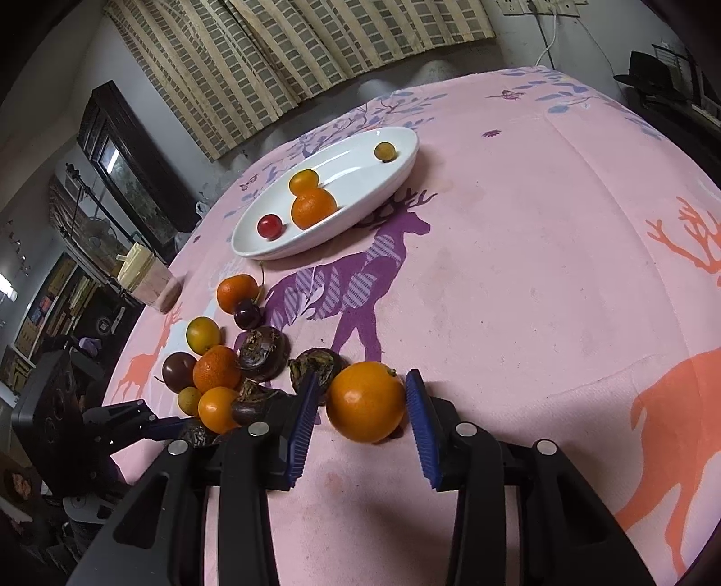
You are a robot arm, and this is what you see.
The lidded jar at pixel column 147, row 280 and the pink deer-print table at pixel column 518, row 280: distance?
49.2 cm.
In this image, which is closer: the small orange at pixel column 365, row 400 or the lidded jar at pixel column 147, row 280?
The small orange.
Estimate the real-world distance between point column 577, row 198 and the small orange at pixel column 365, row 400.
20.0 cm.
